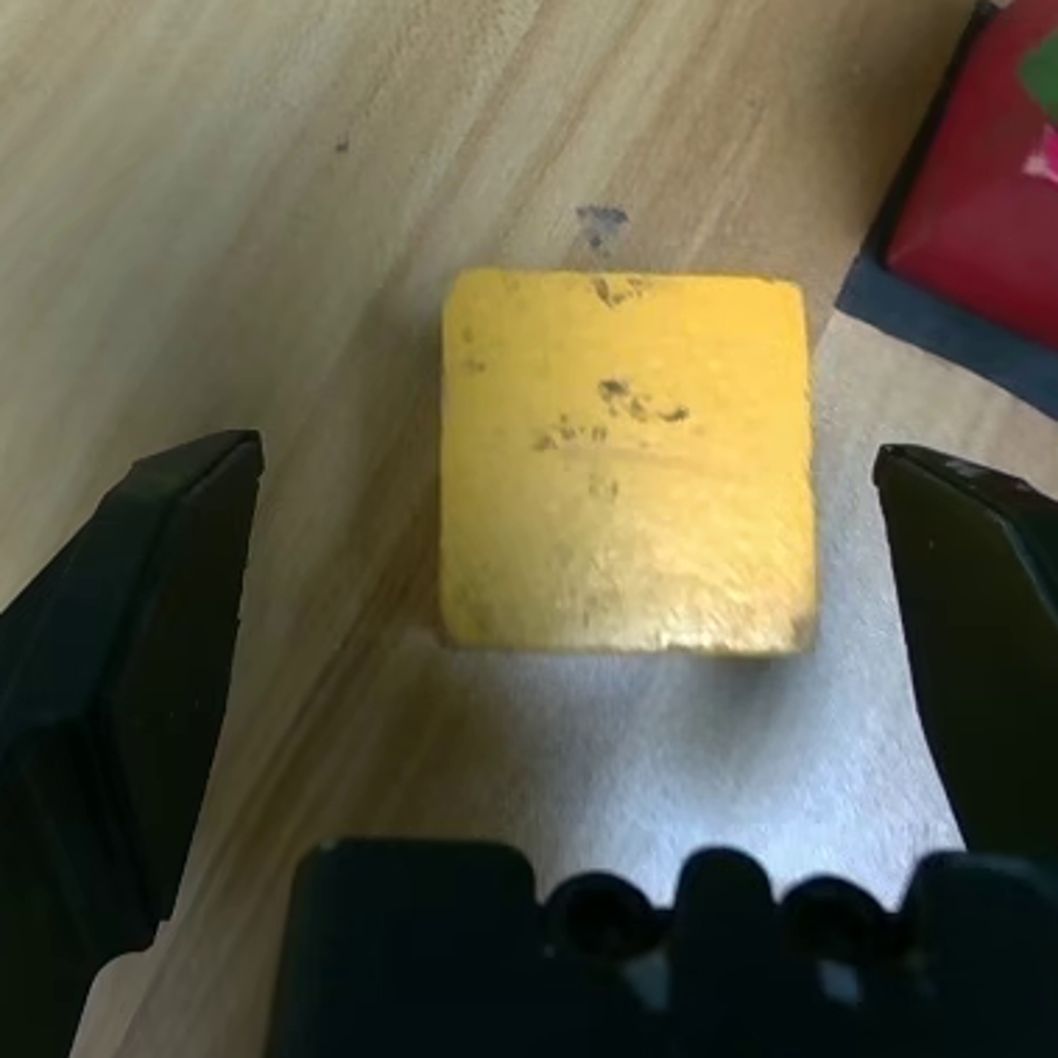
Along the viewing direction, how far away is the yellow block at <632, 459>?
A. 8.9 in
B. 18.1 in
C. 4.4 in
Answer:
C
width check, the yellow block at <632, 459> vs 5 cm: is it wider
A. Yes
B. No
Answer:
B
